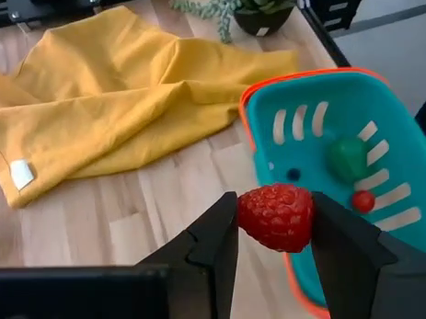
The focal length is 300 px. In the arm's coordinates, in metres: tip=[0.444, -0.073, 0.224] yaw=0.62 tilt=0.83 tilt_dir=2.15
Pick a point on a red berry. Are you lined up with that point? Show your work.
Red berry: at (275, 216)
Where the gripper would land if lowered vertically: (278, 207)
Error right in the picture ≈ -0.002 m
Error up in the picture ≈ -0.007 m
Picture right, in the arm's axes = (cos(yaw), sin(yaw)) = (cos(0.62), sin(0.62)) = (0.814, 0.581)
Picture up, in the arm's axes = (-sin(yaw), cos(yaw)) = (-0.581, 0.814)
Move = error right × picture right + error up × picture up = -0.002 × (0.814, 0.581) + (-0.007) × (-0.581, 0.814) = (0.002, -0.007) m
Goal = tip + move = (0.444, -0.073) + (0.002, -0.007) = (0.446, -0.080) m
Length of the move = √(0.002² + (-0.007)²) = 0.007 m
Lined up (within 0.02 m)? 0.007 < 0.02, so yes
